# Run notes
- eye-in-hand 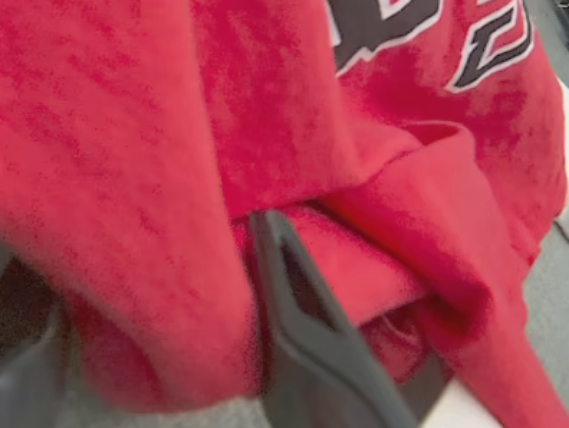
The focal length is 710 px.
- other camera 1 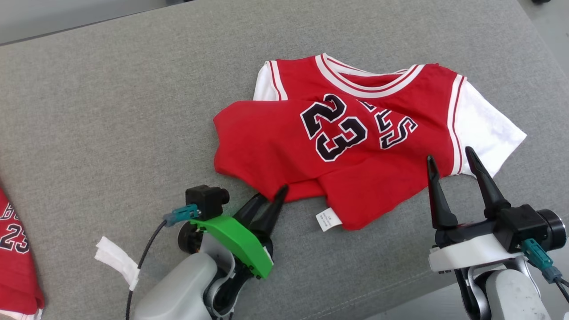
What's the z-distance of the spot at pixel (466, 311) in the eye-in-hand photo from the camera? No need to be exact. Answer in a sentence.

I'd estimate 15 centimeters.

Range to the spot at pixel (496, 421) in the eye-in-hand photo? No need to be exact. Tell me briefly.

Maybe 15 centimeters.

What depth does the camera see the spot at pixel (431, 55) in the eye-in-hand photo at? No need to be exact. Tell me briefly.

About 21 centimeters from the camera.

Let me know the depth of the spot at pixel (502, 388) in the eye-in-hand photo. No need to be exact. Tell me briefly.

15 centimeters from the camera.

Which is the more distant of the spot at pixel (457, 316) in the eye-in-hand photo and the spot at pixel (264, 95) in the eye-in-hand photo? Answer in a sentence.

I'd go with the spot at pixel (457, 316) in the eye-in-hand photo.

